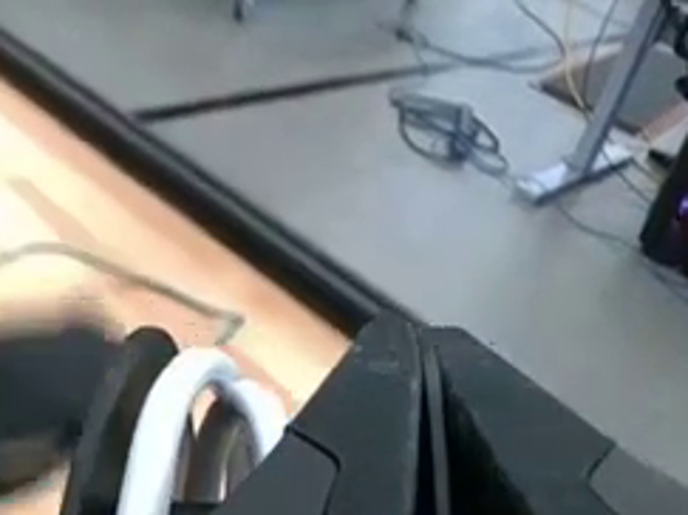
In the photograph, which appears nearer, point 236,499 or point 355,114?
point 236,499

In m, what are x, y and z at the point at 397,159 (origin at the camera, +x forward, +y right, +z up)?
(2.481, 0.144, 0.268)

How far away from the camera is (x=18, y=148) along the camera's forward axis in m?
0.48

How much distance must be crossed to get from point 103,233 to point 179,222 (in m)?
0.04

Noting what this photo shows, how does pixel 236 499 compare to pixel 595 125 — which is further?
pixel 595 125

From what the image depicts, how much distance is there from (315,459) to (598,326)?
2.07 metres

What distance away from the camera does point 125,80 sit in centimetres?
238.4

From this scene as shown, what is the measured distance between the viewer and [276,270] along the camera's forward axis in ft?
1.46

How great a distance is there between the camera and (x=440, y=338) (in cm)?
10.1

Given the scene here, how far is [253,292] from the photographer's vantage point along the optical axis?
1.419 feet

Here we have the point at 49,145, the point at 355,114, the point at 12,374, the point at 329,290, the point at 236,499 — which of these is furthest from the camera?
the point at 355,114

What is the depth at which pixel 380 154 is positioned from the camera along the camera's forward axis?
8.135 feet

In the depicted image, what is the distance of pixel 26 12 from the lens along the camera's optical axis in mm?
2560

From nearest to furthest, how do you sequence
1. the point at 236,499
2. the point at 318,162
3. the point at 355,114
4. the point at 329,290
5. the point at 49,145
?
the point at 236,499 < the point at 329,290 < the point at 49,145 < the point at 318,162 < the point at 355,114

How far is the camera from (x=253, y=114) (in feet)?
8.03

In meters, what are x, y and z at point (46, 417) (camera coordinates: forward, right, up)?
(0.141, -0.046, -0.024)

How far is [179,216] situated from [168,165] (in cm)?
2.8

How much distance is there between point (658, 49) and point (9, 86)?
103.68 inches

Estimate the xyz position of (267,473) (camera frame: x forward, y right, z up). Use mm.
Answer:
(69, -6, -16)

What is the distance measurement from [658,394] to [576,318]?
0.25 meters

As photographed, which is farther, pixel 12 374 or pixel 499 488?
pixel 12 374

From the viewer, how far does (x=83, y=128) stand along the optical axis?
50.8cm

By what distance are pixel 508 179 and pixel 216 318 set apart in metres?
2.26
